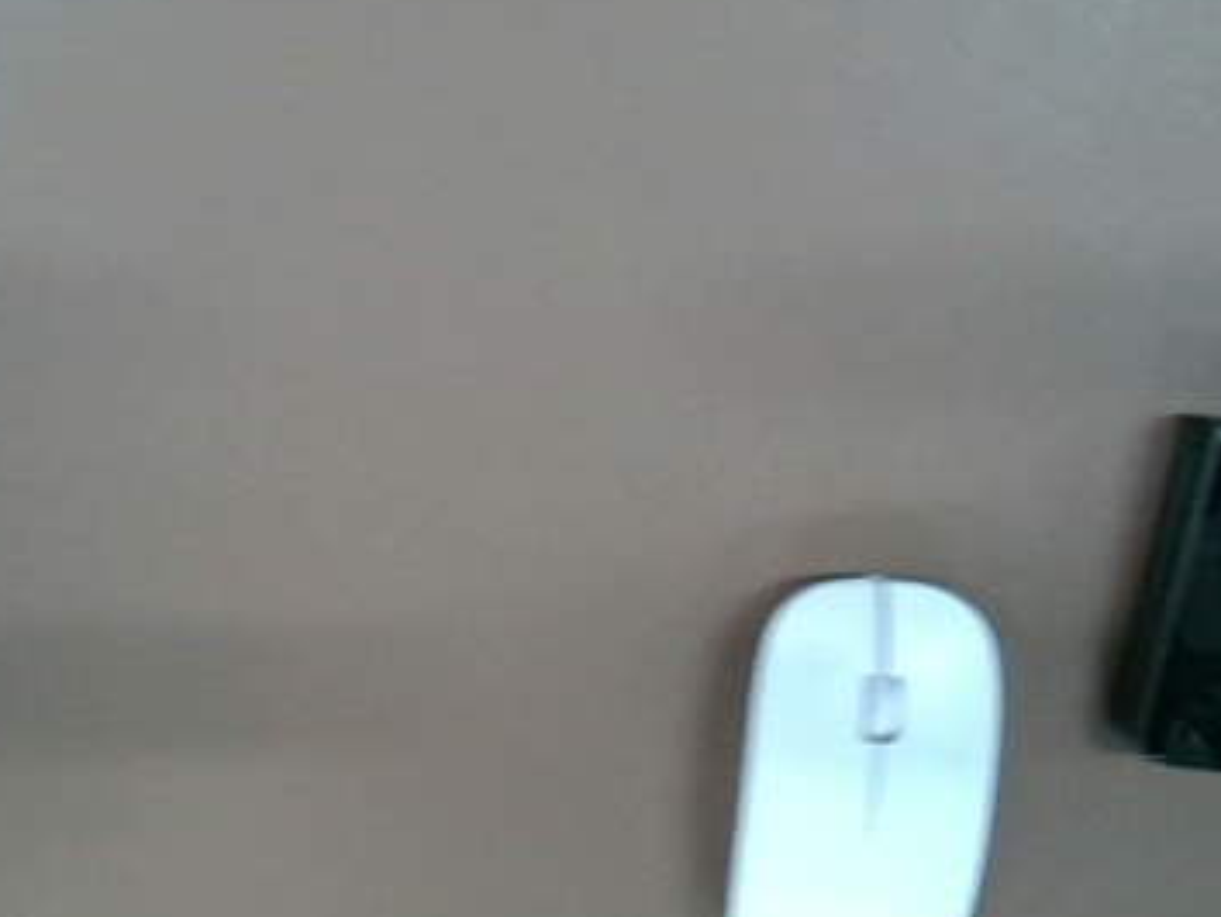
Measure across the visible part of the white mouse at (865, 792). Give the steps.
Physical span ≈ 5.7 cm
Endpoints: (744, 779), (991, 806)
Apparent span = √((991 − 744)² + (806 − 779)²) = 248 px
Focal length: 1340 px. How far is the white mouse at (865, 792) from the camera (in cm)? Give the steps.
Depth = focal length × physical span / apparent span = 1340 × 5.7 / 248 = 30.8 cm
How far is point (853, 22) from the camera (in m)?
0.284
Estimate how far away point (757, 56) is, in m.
0.286
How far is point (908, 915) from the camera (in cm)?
31.5
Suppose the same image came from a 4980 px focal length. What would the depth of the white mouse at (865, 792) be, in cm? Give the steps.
Depth = focal length × physical span / apparent span = 4980 × 5.7 / 248 = 114.5 cm
